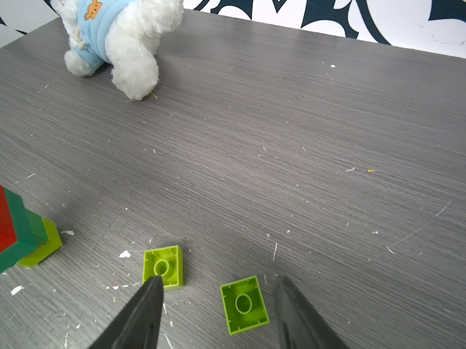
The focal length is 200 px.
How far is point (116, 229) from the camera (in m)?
0.223
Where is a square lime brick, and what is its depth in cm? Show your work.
Location: (245, 308)
Edge pixels: (224, 310), (263, 299)
Apparent size = sqrt((263 - 224)^2 + (310 - 299)^2) = 41 px
Real size ≈ 3.2 cm
Distance from the camera = focal length * real size / apparent size = 200 * 3.2 / 41 = 15.6 cm
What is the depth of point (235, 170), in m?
0.252
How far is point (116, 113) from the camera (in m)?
0.327
